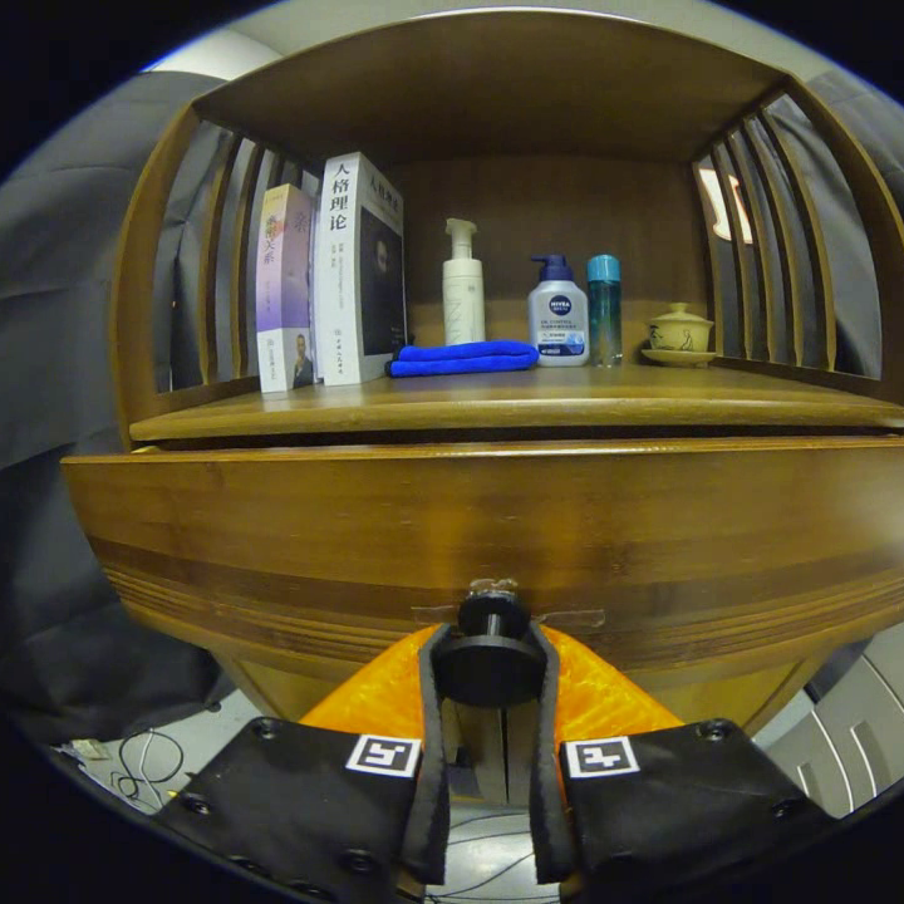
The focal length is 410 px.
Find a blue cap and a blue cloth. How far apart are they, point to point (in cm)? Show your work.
Blue cap: pixel (605, 265), depth ≈ 37.2 cm
Blue cloth: pixel (476, 355), depth ≈ 35.5 cm
Offset across the image ≈ 18.4 cm
Depth offset = 37.2 − 35.5 = 1.7 cm
Straight-line distance = √(offset across the image² + depth offset²) = √(18.4² + 1.7²) = 18.5 cm
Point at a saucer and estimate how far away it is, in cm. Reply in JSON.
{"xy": [683, 359], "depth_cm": 40.1}
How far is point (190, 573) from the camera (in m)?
0.161
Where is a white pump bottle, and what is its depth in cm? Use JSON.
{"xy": [460, 271], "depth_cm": 37.6}
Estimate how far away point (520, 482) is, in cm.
13.5
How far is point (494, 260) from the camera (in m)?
0.467
